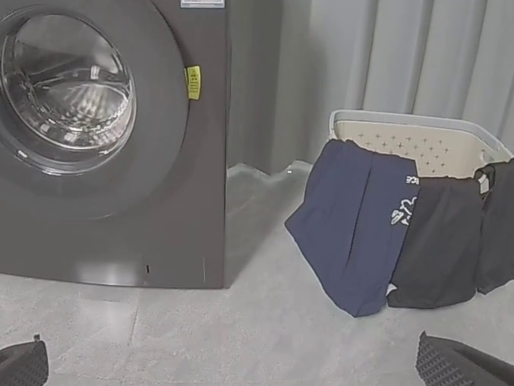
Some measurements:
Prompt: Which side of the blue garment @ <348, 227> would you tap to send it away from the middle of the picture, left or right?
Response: left

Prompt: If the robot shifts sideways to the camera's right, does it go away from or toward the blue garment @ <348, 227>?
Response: toward

